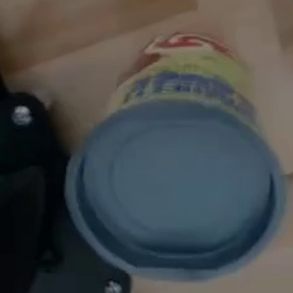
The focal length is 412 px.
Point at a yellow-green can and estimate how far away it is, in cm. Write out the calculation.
Location: (176, 188)
Endpoints: (108, 116), (277, 227)
Size in the image = √((277 - 108)² + (227 - 116)²) = 202 px
Physical size ≈ 6.1 cm
Distance = focal length × physical size / size in the image = 412 × 6.1 / 202 = 12.4 cm
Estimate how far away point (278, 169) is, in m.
0.116
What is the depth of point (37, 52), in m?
0.201
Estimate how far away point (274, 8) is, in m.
0.178
